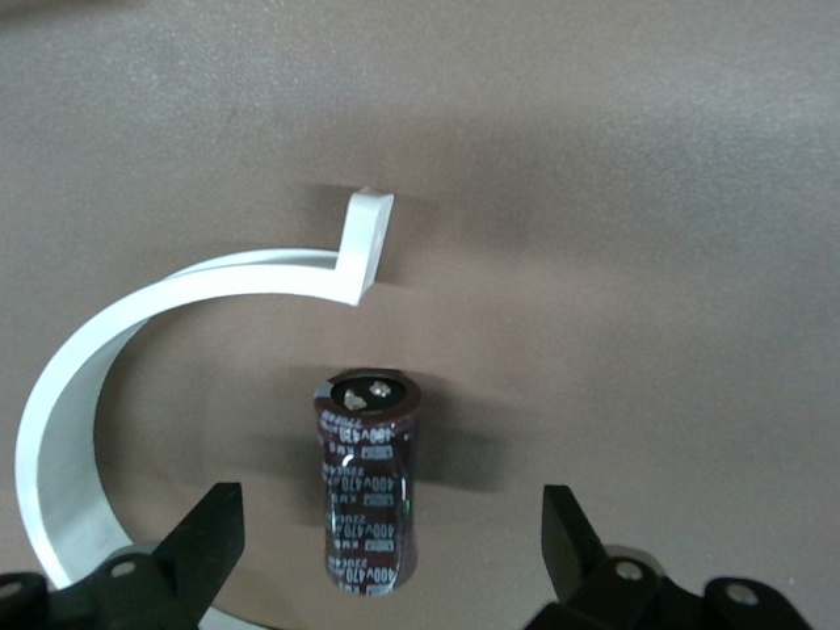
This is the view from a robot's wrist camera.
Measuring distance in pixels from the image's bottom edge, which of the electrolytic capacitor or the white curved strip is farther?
The white curved strip
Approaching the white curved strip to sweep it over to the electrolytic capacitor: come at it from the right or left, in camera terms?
Left
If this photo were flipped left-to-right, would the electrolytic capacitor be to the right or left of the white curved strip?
Left
